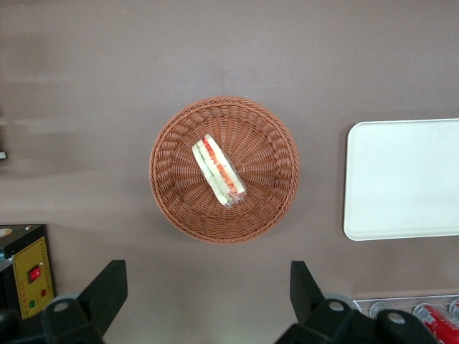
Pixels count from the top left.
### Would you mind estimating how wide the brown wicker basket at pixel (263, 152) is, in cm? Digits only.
28.9

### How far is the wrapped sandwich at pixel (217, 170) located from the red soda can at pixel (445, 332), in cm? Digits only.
61.0

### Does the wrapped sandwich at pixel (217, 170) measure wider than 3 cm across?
Yes.

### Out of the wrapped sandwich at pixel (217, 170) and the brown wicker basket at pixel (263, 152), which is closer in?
wrapped sandwich

